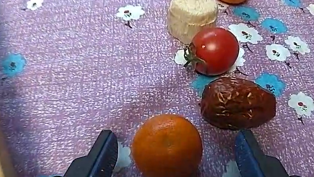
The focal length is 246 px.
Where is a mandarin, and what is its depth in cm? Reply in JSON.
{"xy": [167, 148], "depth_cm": 10.7}
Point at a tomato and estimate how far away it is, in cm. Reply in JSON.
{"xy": [213, 51], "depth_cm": 14.3}
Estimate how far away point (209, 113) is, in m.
0.130
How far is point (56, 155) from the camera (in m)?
0.122
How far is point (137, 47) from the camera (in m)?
0.172
